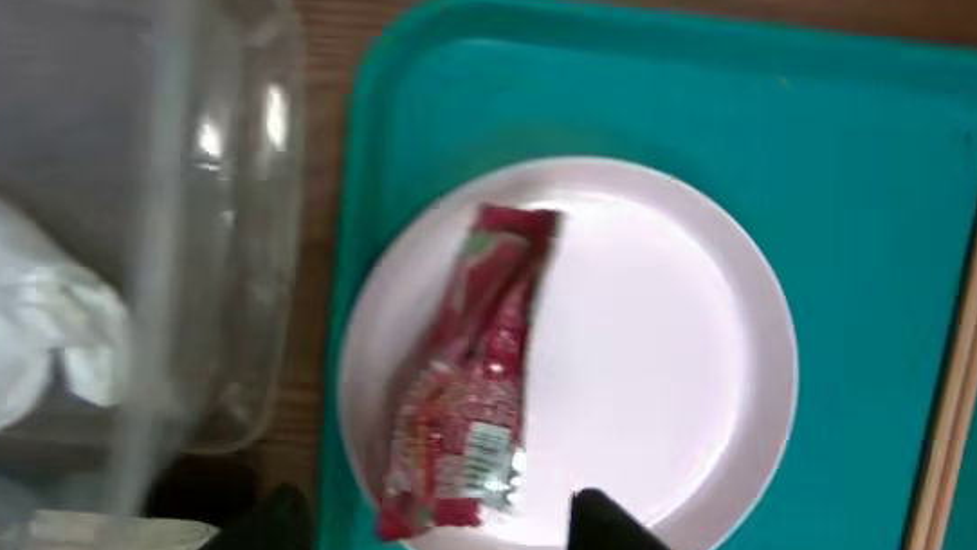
nearer to end effector the large white plate near (x=662, y=348) vs the teal tray near (x=826, y=128)	large white plate
